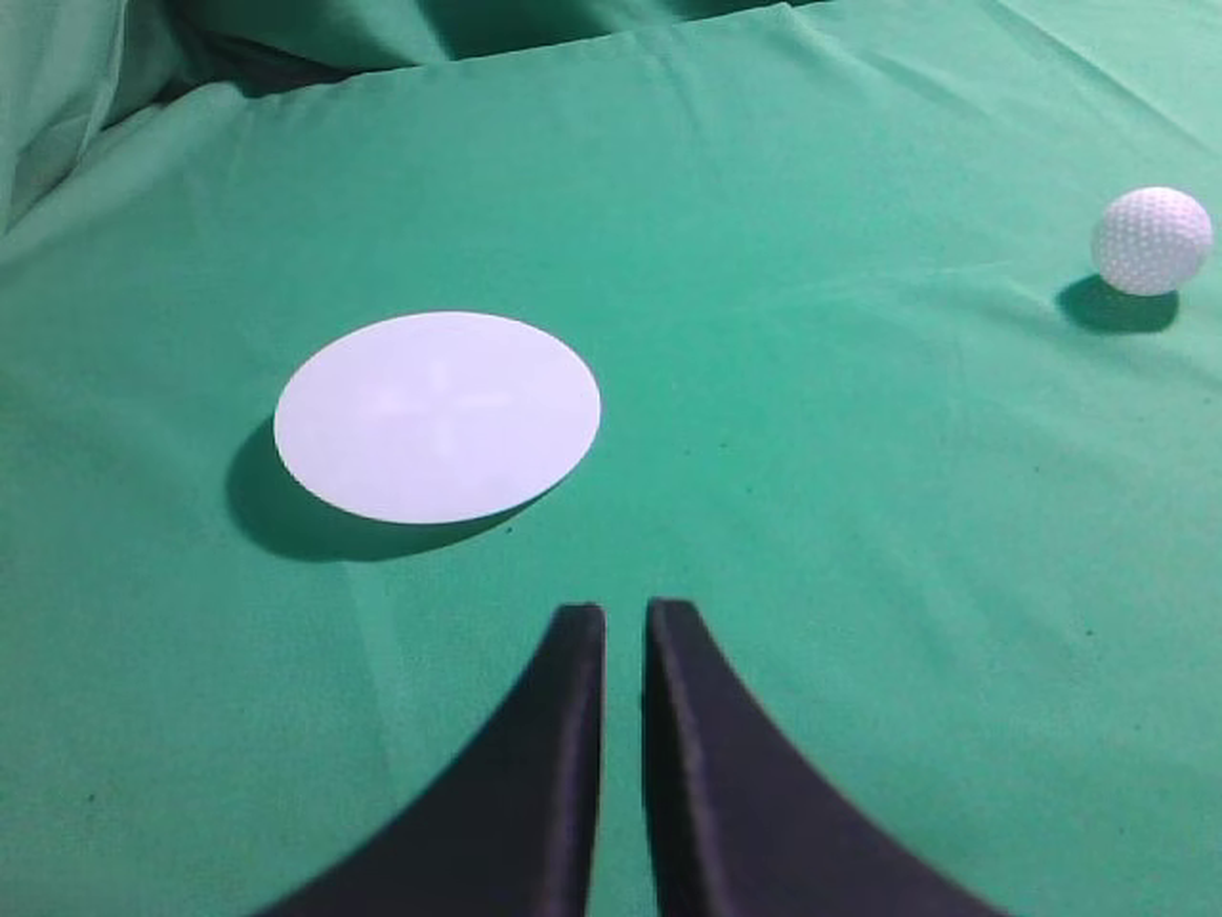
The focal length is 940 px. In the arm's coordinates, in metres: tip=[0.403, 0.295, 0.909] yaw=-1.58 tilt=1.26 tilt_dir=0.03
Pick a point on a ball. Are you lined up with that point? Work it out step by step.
Ball: at (1152, 241)
Where the gripper would land if it went straight down: below the picture
Gap right in the picture ~ 0.183 m
Gap up in the picture ~ 0.237 m
Picture right, in the arm's axes = (cos(yaw), sin(yaw)) = (cos(-1.58), sin(-1.58)) = (-0.009, -1.000)
Picture up, in the arm's axes = (-sin(yaw), cos(yaw)) = (1.000, -0.009)
Move = gap right * picture right + gap up * picture up = 0.183 * (-0.009, -1.000) + 0.237 * (1.000, -0.009) = (0.235, -0.185) m
Goal = tip + move = (0.403, 0.295) + (0.235, -0.185) = (0.638, 0.110) m
Length of the move = sqrt(0.235**2 + (-0.185)**2) = 0.299 m
Lined up (within 0.02 m)? 0.299 >= 0.02, so no
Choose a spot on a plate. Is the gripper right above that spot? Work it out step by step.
Plate: at (438, 415)
Where the gripper would land if it went straight down: below the picture
Gap right in the picture ~ -0.081 m
Gap up in the picture ~ 0.198 m
Picture right, in the arm's axes = (cos(yaw), sin(yaw)) = (cos(-1.58), sin(-1.58)) = (-0.009, -1.000)
Picture up, in the arm's axes = (-sin(yaw), cos(yaw)) = (1.000, -0.009)
Move = gap right * picture right + gap up * picture up = -0.081 * (-0.009, -1.000) + 0.198 * (1.000, -0.009) = (0.199, 0.079) m
Goal = tip + move = (0.403, 0.295) + (0.199, 0.079) = (0.602, 0.374) m
Length of the move = sqrt(0.199**2 + 0.079**2) = 0.214 m
Lined up (within 0.02 m)? 0.214 >= 0.02, so no
